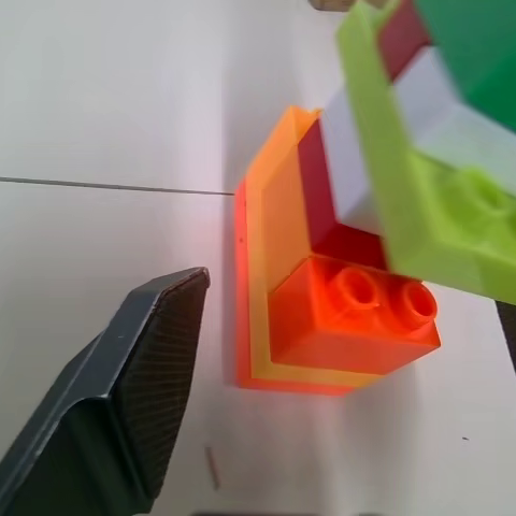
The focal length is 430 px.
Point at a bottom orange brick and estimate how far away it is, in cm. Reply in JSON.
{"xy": [341, 316], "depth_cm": 8.8}
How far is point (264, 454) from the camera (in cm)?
10.8
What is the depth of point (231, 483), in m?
0.102
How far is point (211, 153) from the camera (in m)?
0.161
